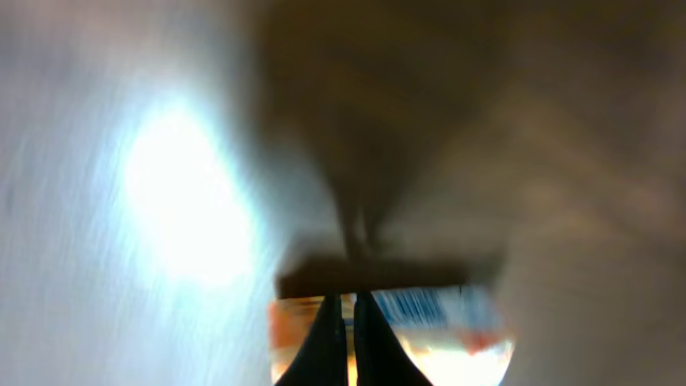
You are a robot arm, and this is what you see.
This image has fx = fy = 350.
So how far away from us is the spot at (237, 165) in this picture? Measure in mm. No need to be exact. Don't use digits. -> ninety-three millimetres
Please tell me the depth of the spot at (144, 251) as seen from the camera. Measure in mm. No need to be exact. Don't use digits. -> one hundred one millimetres
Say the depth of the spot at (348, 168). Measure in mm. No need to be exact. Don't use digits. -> ninety-eight millimetres
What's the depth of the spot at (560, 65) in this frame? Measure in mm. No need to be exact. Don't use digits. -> ninety-three millimetres
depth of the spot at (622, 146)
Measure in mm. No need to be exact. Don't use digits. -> one hundred eight millimetres
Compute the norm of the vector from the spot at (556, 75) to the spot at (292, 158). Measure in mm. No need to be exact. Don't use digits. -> seventy-five millimetres
